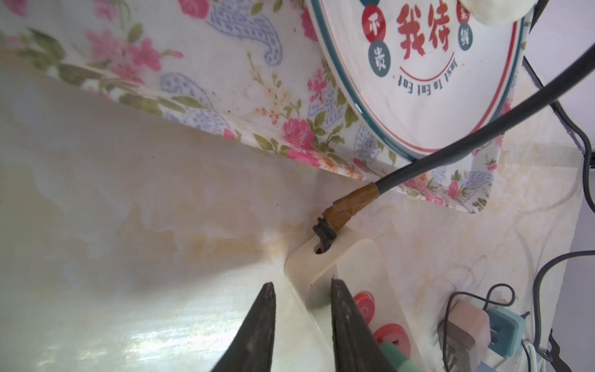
Input: If I'm looking through this camera, how far away is the surface at (x=213, y=82)? Round it. Say it as you would aloud.
Output: Three inches
Input: Distance, the surface at (x=140, y=309) to the surface at (x=213, y=82)? Round it. Say it as you would aloud.
Output: Four inches
Input: Checking: how far is the surface at (x=525, y=183) from my camera right now? Round it. Say it as you would aloud.
Output: Eleven inches
Input: What's the straight distance from the surface at (x=525, y=183) over to the surface at (x=524, y=283)? Round it. Say it as you would aloud.
Output: Six inches
Input: How far is the surface at (x=350, y=95) from where the picture was taken? Round it. Say it as you would aloud.
Output: Four inches
Input: Which of the surface at (x=524, y=283) and the surface at (x=140, y=19) is at the front, depth-wise?
Output: The surface at (x=140, y=19)
